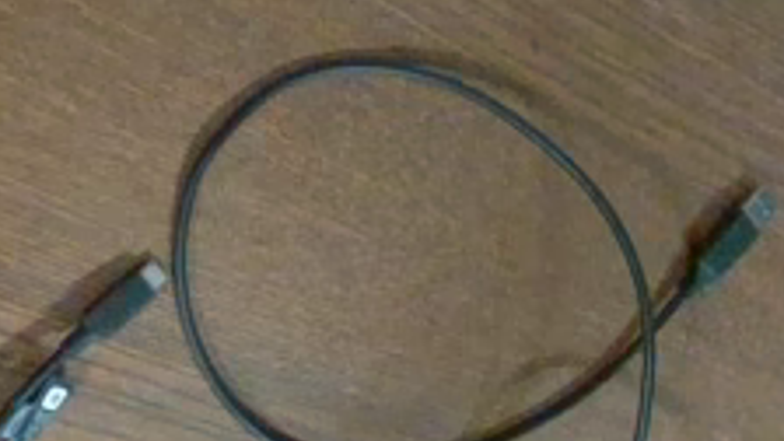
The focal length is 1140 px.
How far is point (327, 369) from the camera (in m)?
0.390
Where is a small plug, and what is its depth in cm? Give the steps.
Location: (733, 239)
Endpoints: (690, 285), (768, 195)
Size in the image = sqrt((768 - 690)^2 + (285 - 195)^2) = 119 px
Physical size ≈ 4.5 cm
Distance from the camera = focal length * physical size / size in the image = 1140 * 4.5 / 119 = 43.1 cm
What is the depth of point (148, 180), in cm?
36.2
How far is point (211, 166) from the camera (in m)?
0.367
